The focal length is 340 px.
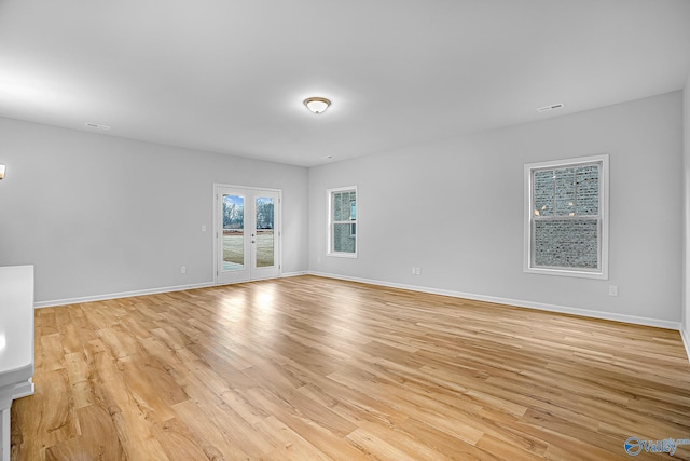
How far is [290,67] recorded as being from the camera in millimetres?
3148

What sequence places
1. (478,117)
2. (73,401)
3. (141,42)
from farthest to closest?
(478,117)
(141,42)
(73,401)

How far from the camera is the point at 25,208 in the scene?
474cm

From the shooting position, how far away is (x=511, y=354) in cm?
308

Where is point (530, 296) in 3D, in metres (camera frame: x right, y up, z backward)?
(2.63, -0.93, -4.80)

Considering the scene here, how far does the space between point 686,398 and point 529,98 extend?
10.2ft

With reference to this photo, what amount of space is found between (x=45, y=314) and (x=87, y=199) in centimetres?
177

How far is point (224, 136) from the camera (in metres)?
5.52

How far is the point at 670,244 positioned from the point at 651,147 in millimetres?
1130

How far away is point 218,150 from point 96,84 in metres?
2.99

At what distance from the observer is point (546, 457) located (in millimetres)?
1713

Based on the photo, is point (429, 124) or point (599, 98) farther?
point (429, 124)

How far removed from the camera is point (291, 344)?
3.33 m

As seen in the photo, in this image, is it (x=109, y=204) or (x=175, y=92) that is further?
(x=109, y=204)

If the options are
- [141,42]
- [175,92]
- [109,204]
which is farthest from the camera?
[109,204]

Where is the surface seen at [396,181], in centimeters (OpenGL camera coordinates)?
(98, 92, -646)

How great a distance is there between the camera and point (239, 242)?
7098 millimetres

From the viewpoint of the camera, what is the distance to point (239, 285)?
6742 millimetres

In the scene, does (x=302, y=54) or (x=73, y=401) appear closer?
(x=73, y=401)

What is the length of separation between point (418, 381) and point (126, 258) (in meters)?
5.21

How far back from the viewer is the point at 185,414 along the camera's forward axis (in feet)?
6.88

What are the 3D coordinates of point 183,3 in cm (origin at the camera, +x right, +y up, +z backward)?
(-107, 150, -225)

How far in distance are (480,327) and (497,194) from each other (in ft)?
7.18
